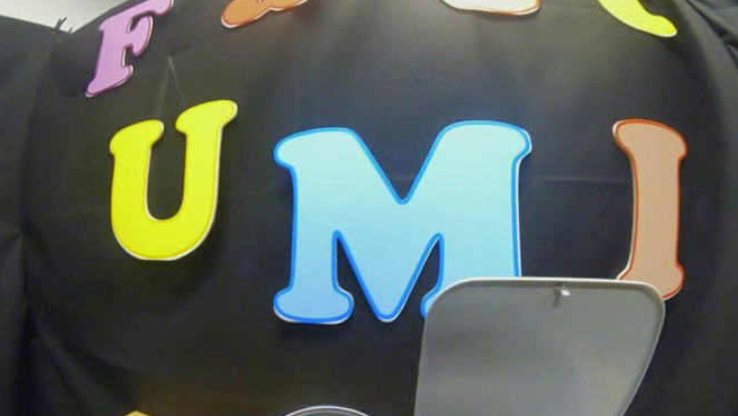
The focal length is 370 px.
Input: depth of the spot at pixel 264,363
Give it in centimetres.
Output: 50.2 cm or so.
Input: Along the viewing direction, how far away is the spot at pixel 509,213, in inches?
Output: Roughly 17.9 in.
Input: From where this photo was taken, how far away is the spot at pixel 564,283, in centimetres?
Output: Maybe 22.2 cm.
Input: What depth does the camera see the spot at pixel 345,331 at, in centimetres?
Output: About 48.1 cm.
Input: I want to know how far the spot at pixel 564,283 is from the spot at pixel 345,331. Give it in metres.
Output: The distance is about 0.342 m.
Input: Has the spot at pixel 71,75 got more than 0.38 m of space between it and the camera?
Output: Yes.
